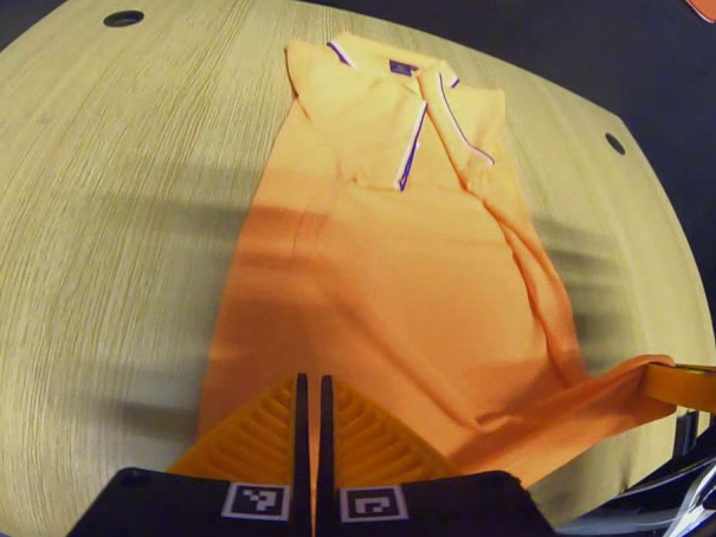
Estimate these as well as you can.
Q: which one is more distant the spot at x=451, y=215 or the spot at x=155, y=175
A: the spot at x=451, y=215
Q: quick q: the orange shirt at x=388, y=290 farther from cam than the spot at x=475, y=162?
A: no
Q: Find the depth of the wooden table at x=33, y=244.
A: ~19.2 centimetres
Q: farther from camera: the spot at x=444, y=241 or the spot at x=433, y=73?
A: the spot at x=433, y=73
